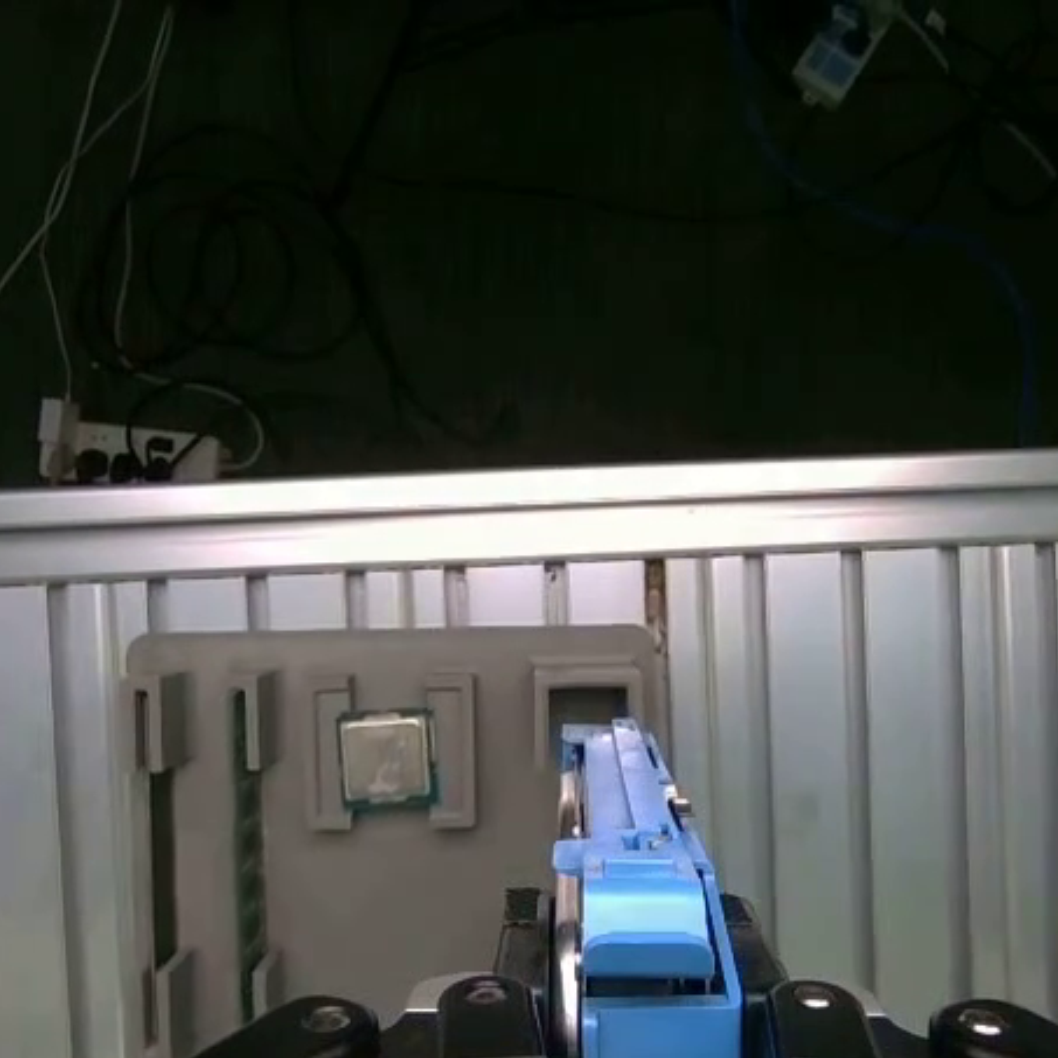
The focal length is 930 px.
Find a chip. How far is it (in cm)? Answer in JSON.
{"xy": [391, 757], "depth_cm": 34.8}
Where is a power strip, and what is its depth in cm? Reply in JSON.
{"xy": [143, 440], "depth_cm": 114.9}
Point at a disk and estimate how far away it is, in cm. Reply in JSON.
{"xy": [634, 876], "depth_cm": 12.9}
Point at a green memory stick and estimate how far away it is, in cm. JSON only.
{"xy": [251, 818], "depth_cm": 35.1}
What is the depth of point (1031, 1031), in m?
0.10
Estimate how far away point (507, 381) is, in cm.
118.8
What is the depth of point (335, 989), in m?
0.36
